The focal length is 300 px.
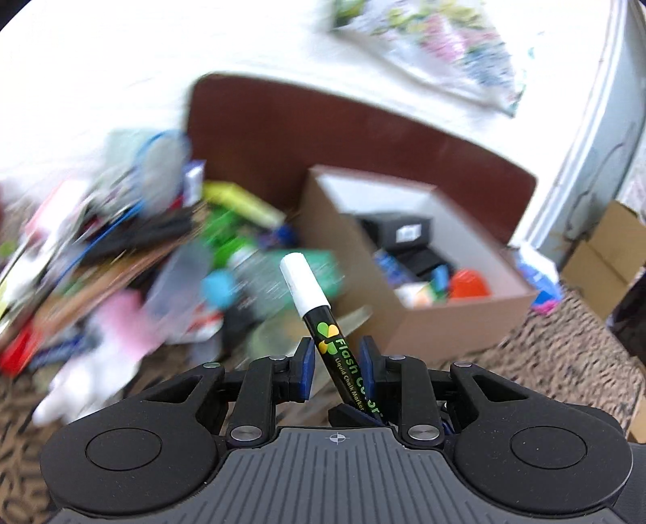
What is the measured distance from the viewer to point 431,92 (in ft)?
1.536

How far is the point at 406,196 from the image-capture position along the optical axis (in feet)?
1.821

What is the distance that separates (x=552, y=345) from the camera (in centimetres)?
47.1

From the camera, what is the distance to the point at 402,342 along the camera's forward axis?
290 mm

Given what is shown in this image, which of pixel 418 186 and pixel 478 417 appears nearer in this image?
pixel 478 417

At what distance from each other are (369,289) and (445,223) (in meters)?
0.315

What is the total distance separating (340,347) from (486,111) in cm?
65.1

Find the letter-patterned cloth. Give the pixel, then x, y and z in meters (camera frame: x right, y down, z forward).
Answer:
[565, 355], at (0.464, 0.164, 0.458)

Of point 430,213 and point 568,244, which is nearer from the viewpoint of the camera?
point 430,213

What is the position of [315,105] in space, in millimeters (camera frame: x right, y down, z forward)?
(-29, -251, 399)

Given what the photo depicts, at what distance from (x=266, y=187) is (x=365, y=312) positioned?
0.296 meters

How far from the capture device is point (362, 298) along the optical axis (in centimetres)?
31.8

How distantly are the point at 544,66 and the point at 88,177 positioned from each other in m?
0.986

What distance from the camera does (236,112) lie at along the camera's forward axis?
36.5 centimetres

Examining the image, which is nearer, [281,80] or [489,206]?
[281,80]

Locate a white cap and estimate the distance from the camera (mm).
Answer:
[305, 285], 158 mm

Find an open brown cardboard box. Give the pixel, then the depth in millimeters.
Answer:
(444, 323), 294 millimeters

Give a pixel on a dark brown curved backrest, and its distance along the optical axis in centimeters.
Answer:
[323, 133], 43.2 centimeters

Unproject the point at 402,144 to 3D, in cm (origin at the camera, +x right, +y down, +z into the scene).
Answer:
(12.1, -23.1, 49.3)

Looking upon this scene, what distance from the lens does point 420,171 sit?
0.542 meters

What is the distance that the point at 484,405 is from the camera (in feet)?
0.221
